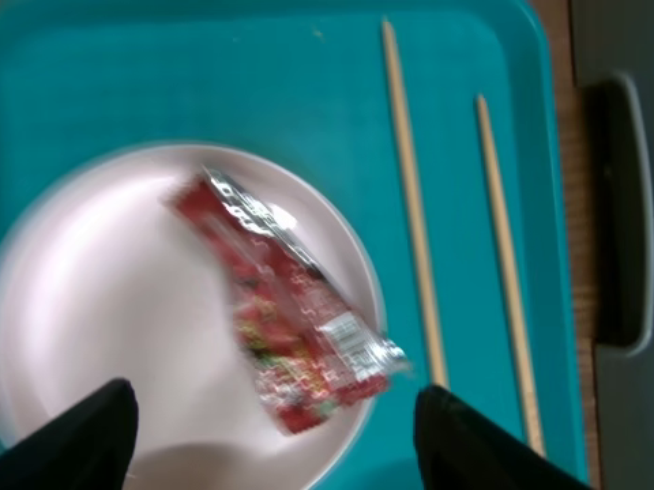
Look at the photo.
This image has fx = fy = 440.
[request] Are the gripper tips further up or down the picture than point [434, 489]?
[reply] Up
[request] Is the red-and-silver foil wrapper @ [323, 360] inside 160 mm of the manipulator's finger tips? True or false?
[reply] True
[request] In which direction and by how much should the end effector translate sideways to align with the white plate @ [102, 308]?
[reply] 88 mm left
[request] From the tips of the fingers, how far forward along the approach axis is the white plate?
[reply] ~115 mm
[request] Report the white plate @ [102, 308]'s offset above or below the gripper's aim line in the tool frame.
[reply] 54 mm down
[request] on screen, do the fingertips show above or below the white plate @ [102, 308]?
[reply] Below
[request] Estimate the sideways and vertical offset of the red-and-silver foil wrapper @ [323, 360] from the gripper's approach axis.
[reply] 23 mm right, 70 mm down
